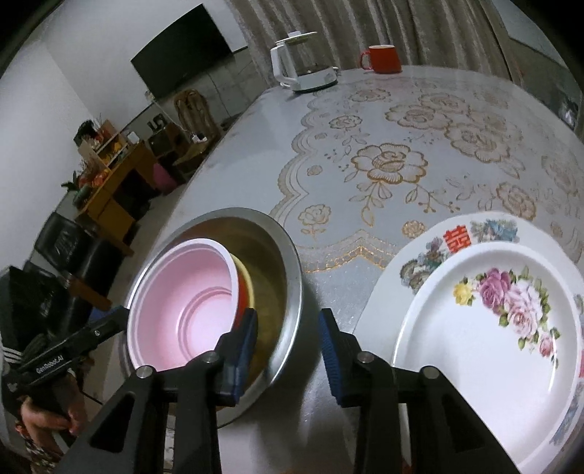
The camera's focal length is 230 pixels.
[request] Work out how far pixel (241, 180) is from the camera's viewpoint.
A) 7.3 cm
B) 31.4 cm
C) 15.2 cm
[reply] B)
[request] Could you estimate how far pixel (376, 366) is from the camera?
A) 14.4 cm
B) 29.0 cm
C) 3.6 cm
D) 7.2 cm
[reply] D)
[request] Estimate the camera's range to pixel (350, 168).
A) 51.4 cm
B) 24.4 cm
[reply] B)
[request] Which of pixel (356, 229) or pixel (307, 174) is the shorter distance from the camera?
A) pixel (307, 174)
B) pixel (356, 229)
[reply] B)
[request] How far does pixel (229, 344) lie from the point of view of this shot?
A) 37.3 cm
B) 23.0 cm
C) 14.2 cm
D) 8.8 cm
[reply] D)
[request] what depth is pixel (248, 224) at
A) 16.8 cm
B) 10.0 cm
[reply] A)
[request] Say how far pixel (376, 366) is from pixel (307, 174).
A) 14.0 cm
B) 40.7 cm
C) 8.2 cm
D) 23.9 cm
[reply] D)
